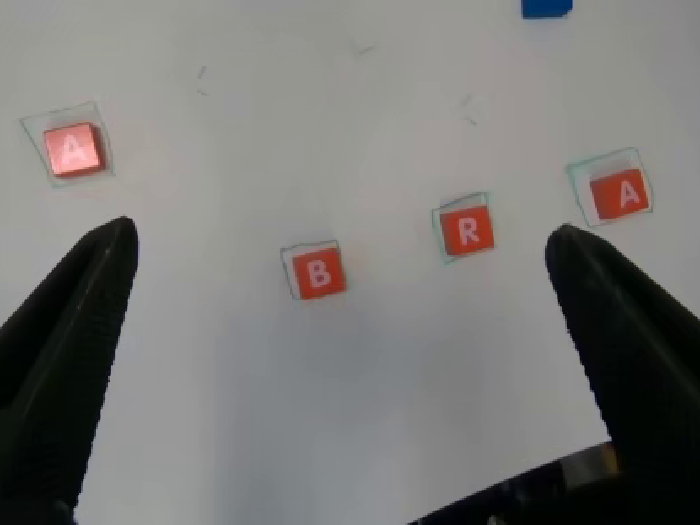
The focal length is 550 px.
When the point at column 640, row 171 and the point at column 31, row 218 are compared by distance to the camera, the closer is the point at column 31, row 218.
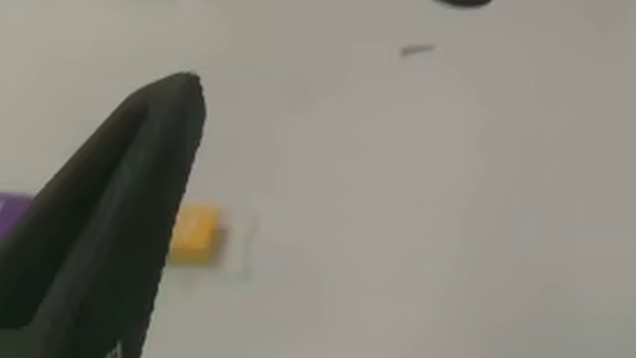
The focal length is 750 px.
When the point at column 533, row 329 and the point at column 503, row 92 are compared by distance to the camera, the closer is the point at column 533, row 329.
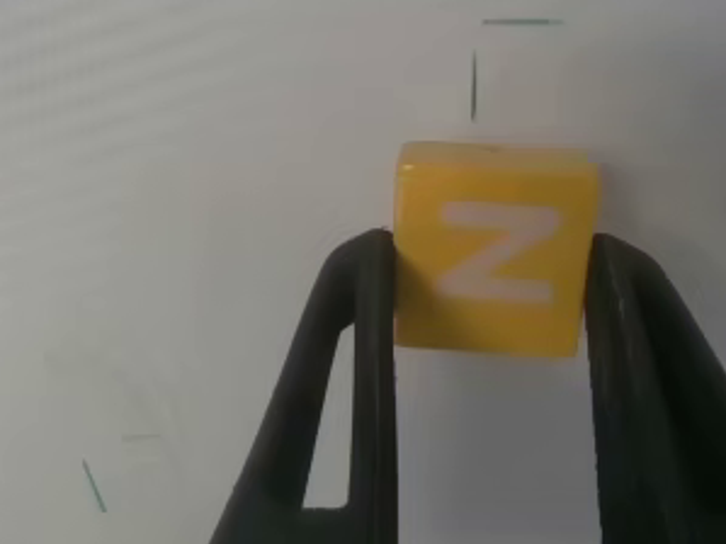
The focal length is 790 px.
When the point at column 146, row 443 and the point at column 494, row 25 are compared by distance to the camera, the closer is the point at column 494, row 25.
